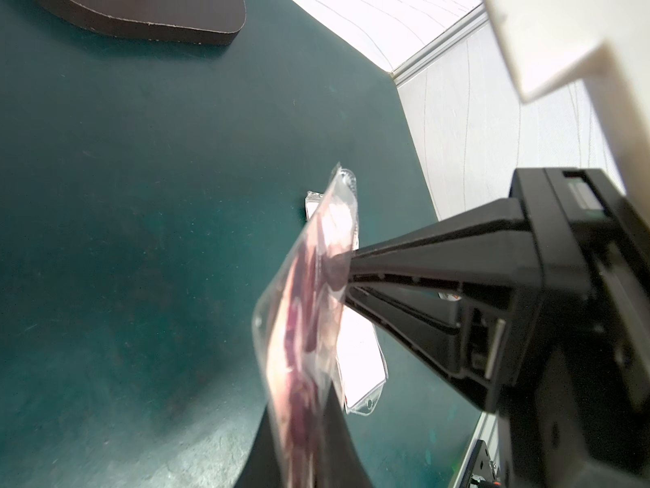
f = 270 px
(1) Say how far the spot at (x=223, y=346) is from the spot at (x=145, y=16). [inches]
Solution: Approximately 10 inches.
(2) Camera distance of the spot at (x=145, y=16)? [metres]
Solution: The spot at (x=145, y=16) sits about 0.20 metres away.
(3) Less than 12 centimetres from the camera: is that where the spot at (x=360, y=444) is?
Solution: Nope.
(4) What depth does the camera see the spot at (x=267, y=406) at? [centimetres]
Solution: 8 centimetres.
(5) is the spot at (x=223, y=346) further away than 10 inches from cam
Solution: Nope.
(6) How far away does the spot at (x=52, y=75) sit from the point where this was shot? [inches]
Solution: It's about 6 inches away.
